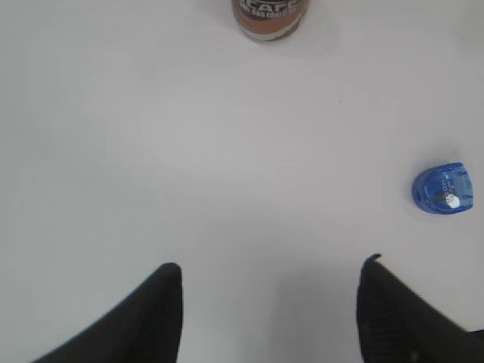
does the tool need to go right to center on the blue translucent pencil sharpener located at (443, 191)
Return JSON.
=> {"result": true}
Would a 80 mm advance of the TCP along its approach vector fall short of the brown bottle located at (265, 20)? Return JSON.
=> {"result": true}
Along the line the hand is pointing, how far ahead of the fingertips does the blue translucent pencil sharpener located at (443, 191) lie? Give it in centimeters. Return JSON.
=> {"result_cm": 17.6}
